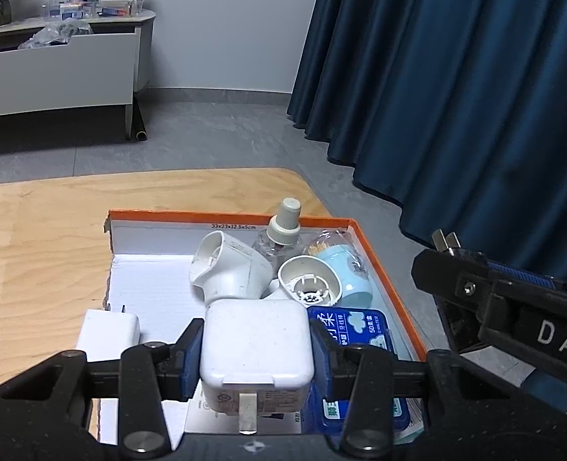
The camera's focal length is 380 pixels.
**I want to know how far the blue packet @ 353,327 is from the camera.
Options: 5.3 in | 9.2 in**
9.2 in

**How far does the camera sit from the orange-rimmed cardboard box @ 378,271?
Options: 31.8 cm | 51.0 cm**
31.8 cm

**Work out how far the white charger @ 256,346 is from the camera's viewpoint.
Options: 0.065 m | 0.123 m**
0.123 m

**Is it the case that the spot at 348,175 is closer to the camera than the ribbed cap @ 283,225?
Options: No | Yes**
No

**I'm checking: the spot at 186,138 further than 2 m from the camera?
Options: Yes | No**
No

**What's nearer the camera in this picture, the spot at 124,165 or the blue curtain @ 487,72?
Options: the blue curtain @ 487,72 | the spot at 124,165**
the blue curtain @ 487,72

